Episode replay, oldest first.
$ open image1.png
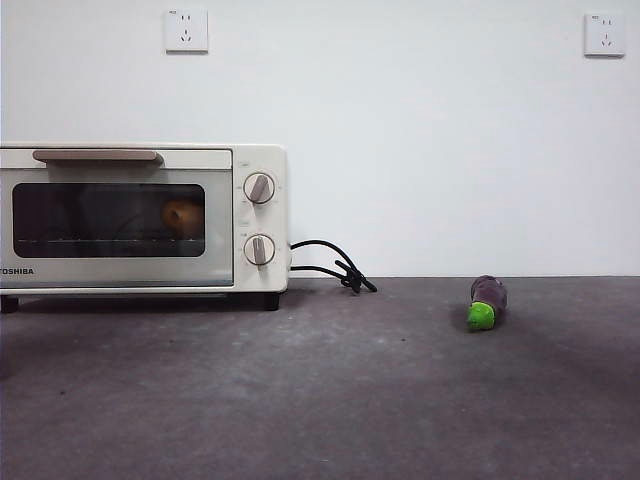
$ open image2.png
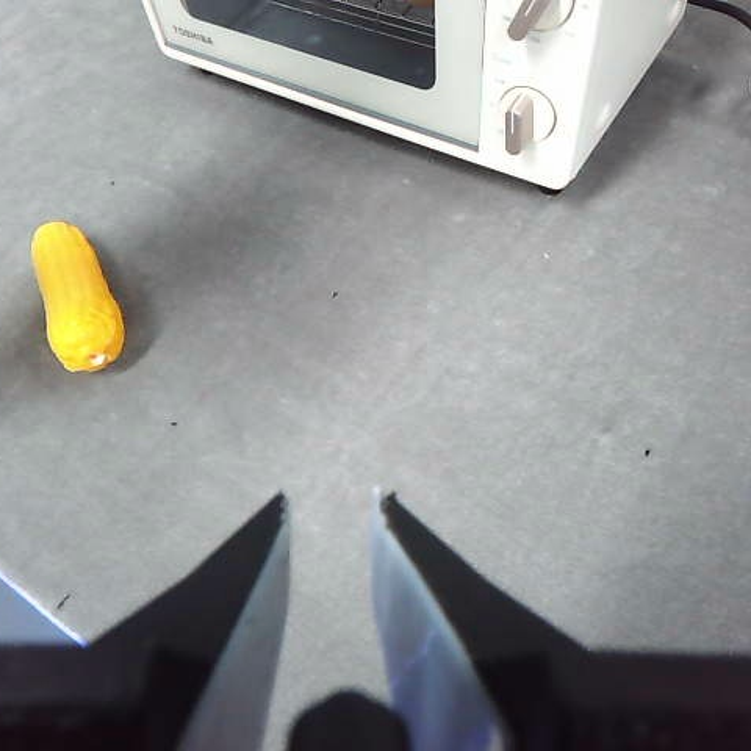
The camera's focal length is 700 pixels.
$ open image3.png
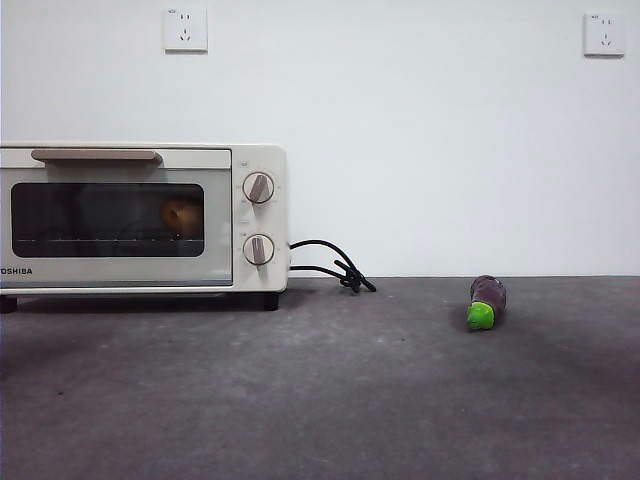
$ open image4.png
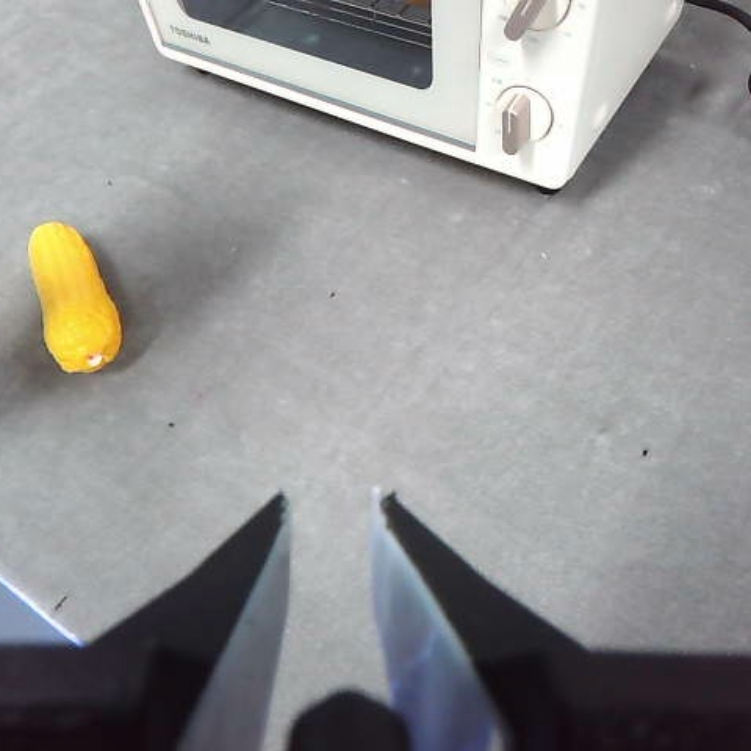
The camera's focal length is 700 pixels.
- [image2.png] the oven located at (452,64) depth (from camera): 17.1 inches
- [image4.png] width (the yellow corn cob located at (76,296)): 1.7 inches
